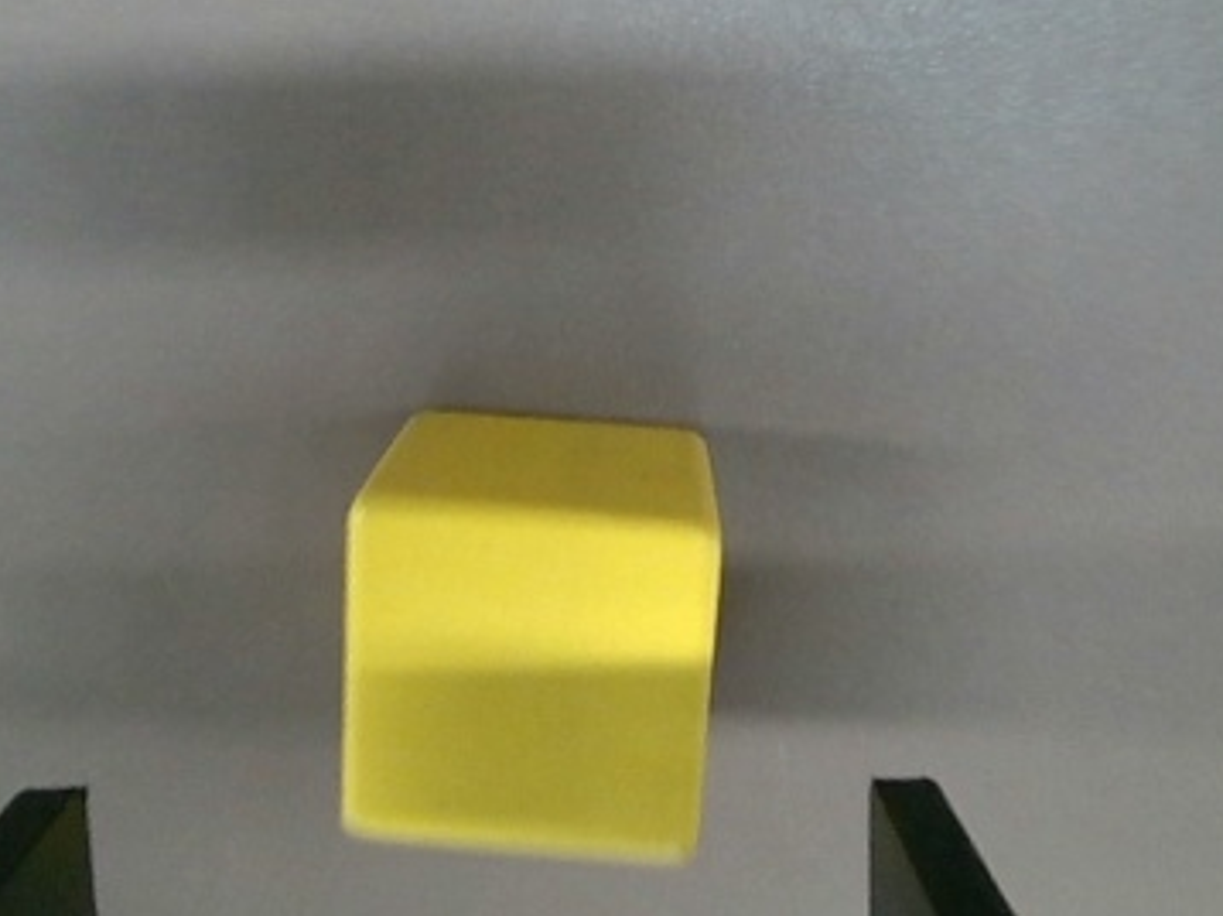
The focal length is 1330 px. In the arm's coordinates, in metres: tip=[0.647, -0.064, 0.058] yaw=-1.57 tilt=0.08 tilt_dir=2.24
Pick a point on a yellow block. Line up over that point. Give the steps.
Yellow block: pixel (534, 558)
Spot straight below the gripper: (497, 742)
Gap right in the image ≈ 0.005 m
Gap up in the image ≈ 0.026 m
Image right, in the arm's axes = (cos(yaw), sin(yaw)) = (cos(-1.57), sin(-1.57)) = (0.001, -1.000)
Image up, in the arm's axes = (-sin(yaw), cos(yaw)) = (1.000, 0.001)
Move = gap right · image right + gap up · image up = 0.005 · (0.001, -1.000) + 0.026 · (1.000, 0.001) = (0.026, -0.005) m
Goal = tip + move = (0.647, -0.064) + (0.026, -0.005) = (0.673, -0.069) m
Distance to move = √(0.026² + (-0.005)²) = 0.026 m
Lined up to begin with (within 0.02 m)? 0.026 ≥ 0.02, so no
